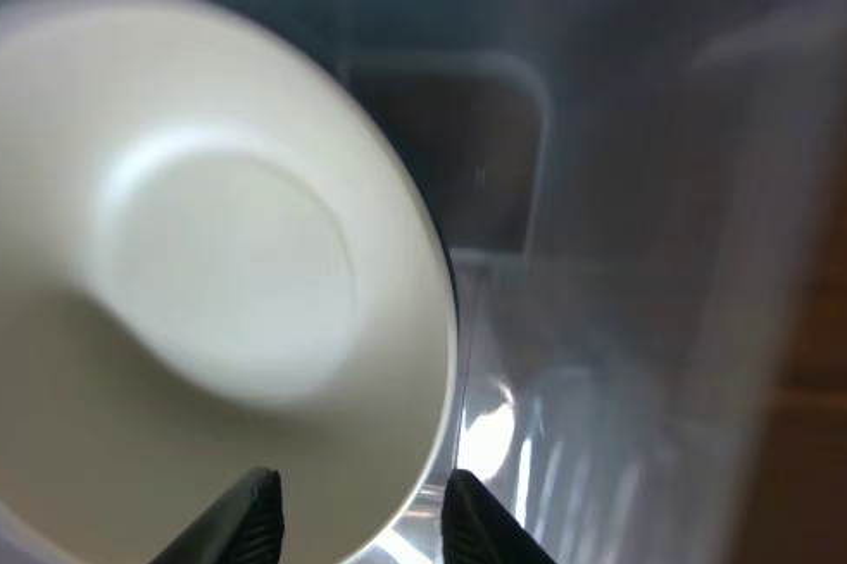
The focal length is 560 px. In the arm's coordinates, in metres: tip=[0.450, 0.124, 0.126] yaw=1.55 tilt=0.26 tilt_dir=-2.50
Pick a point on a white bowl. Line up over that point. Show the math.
White bowl: pixel (166, 292)
Where the gripper would land: (411, 321)
Gap right in the picture ~ -0.100 m
Gap up in the picture ~ 0.009 m
Picture right, in the arm's axes = (cos(yaw), sin(yaw)) = (cos(1.55), sin(1.55)) = (0.021, 1.000)
Picture up, in the arm's axes = (-sin(yaw), cos(yaw)) = (-1.000, 0.021)
Move = gap right * picture right + gap up * picture up = -0.100 * (0.021, 1.000) + 0.009 * (-1.000, 0.021) = (-0.011, -0.100) m
Target = tip + move = (0.450, 0.124) + (-0.011, -0.100) = (0.439, 0.024) m
Distance to move = sqrt((-0.011)**2 + (-0.100)**2) = 0.101 m
Lined up before moving (within 0.02 m)? 0.101 >= 0.02, so no
